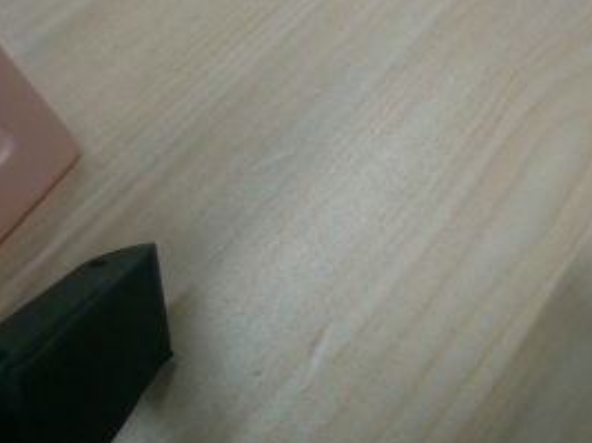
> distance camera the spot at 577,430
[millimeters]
83
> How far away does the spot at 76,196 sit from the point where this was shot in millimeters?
116
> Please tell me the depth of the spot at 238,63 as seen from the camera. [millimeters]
127
